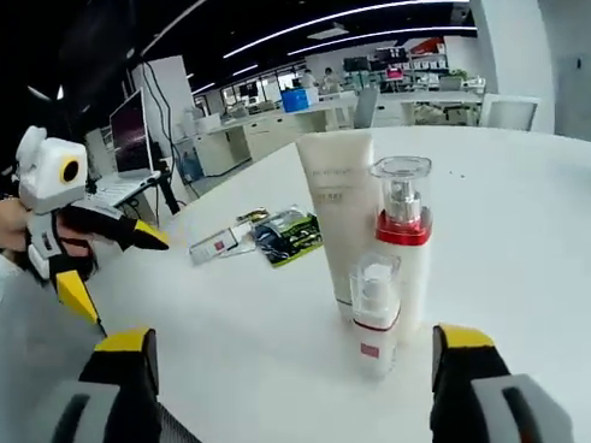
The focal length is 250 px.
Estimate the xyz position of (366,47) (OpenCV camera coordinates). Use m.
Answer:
(1.551, -3.780, 4.403)

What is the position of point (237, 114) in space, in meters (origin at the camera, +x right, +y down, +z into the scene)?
(-1.042, -1.922, 4.205)

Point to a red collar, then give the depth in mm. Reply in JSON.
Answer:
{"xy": [403, 231], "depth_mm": 153}

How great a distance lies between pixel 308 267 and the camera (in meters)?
0.344

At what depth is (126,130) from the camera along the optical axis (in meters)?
0.614

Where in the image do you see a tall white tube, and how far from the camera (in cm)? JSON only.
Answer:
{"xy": [340, 213], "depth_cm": 18.7}

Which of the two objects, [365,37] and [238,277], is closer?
[238,277]

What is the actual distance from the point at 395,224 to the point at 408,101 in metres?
2.380

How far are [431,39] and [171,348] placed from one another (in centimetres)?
631.3

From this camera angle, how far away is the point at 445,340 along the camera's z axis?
81mm

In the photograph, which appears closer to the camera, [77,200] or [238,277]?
[77,200]

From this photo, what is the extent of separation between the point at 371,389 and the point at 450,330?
0.130 meters

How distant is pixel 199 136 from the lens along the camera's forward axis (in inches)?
139.58

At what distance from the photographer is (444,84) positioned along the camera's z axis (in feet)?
10.220

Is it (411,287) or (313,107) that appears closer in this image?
(411,287)

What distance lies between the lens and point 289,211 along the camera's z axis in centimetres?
50.4

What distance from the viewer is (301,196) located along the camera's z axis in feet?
1.833

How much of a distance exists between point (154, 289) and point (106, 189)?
1.769ft

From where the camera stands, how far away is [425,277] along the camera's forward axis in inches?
6.65

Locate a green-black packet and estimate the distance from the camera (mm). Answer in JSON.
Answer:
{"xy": [285, 231], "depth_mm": 437}

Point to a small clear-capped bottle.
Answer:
(373, 315)
